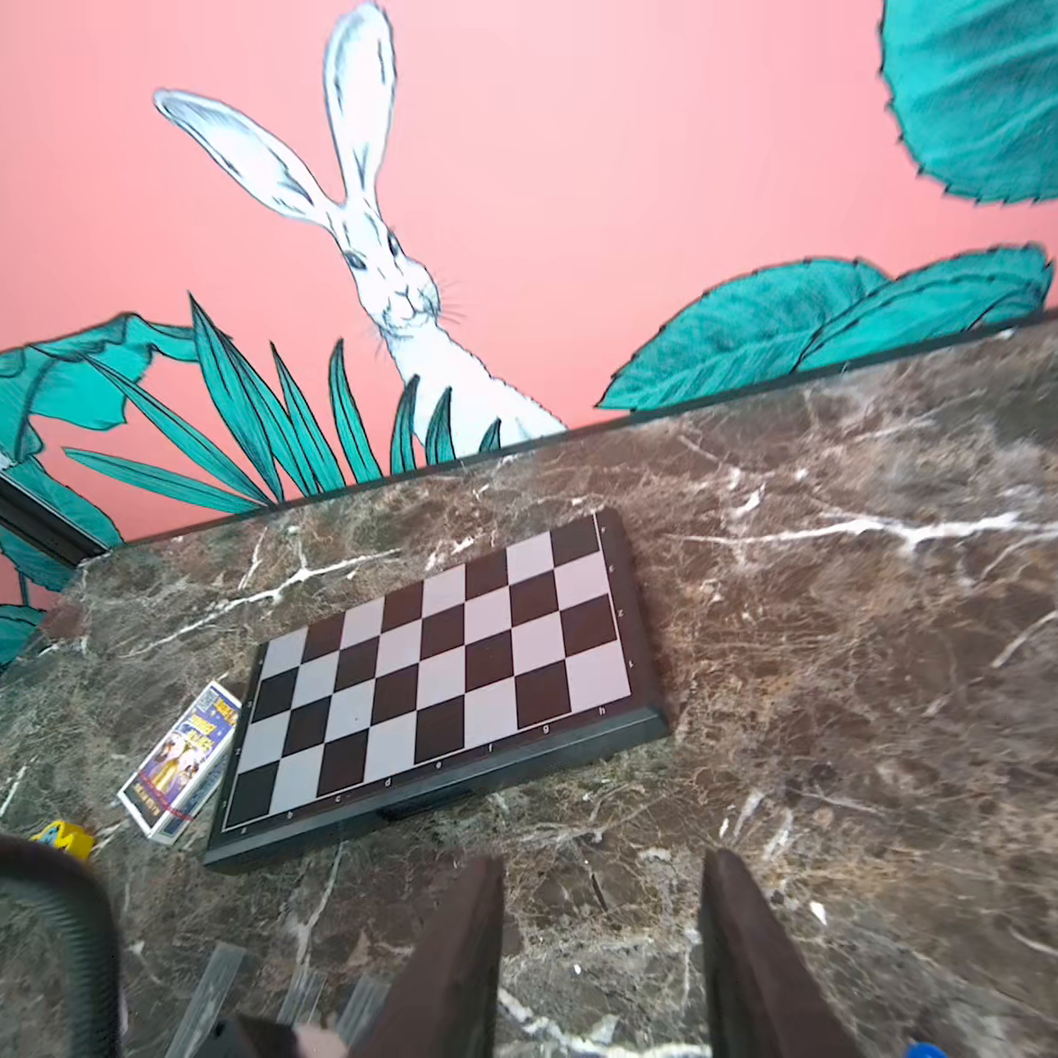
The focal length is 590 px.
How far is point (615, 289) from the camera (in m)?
0.45
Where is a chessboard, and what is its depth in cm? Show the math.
Pixel: (480, 677)
Endpoints: (228, 758), (642, 620)
Span in the image = sqrt((642 - 228)**2 + (758 - 620)**2) = 436 px
Actual span ~ 27.8 cm
Distance from the camera = focal length * actual span / span in the image = 590 * 27.8 / 436 = 37.6 cm
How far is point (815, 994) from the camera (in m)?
0.06
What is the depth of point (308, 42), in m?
0.35
